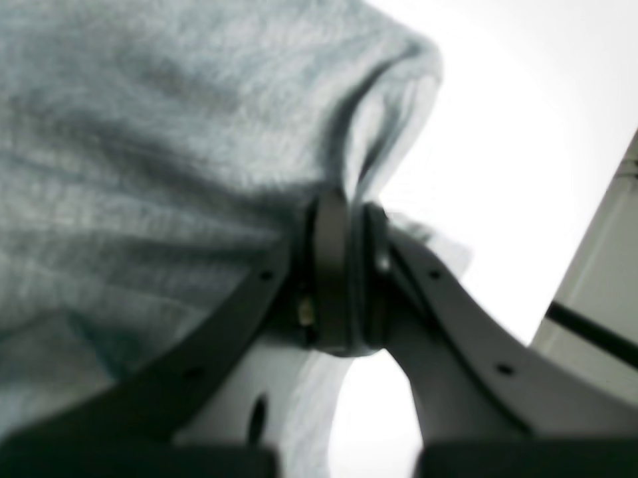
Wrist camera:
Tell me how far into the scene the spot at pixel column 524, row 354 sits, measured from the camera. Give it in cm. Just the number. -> 6
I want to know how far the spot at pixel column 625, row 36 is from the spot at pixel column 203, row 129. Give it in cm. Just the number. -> 22
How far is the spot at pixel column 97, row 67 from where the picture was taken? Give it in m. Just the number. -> 0.11
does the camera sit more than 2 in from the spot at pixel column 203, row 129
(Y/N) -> Y
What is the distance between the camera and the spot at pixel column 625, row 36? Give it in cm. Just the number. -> 18
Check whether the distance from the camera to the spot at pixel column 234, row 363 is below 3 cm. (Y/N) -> N
